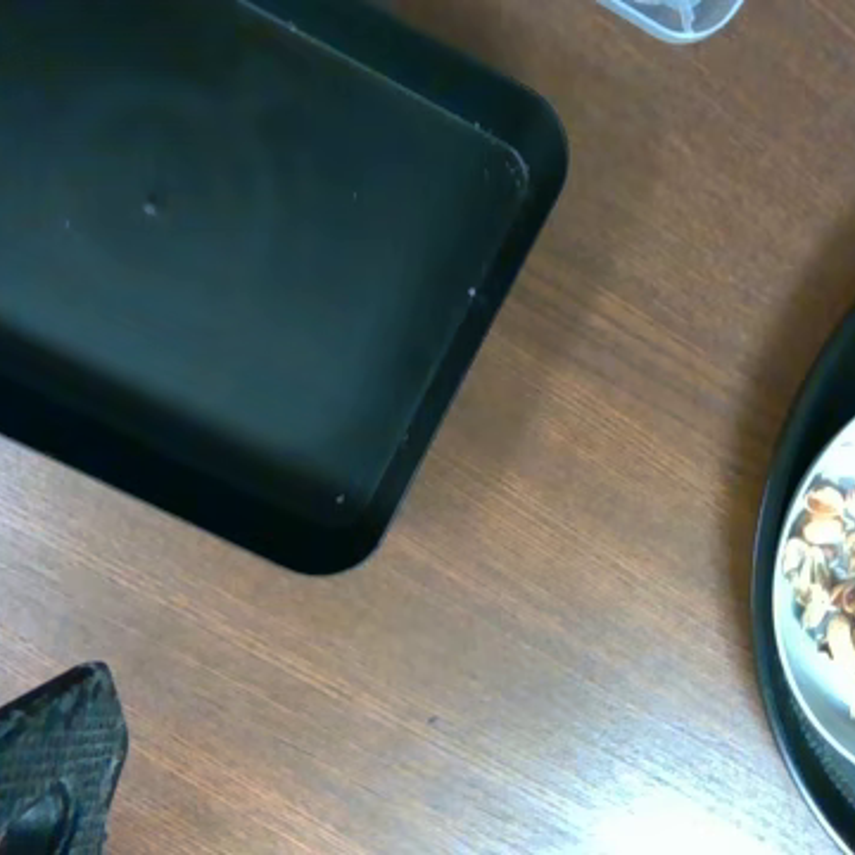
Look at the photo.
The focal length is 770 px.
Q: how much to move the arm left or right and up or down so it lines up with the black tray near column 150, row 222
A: left by 138 millimetres, then up by 13 millimetres
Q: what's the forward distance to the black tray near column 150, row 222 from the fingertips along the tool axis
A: 234 millimetres
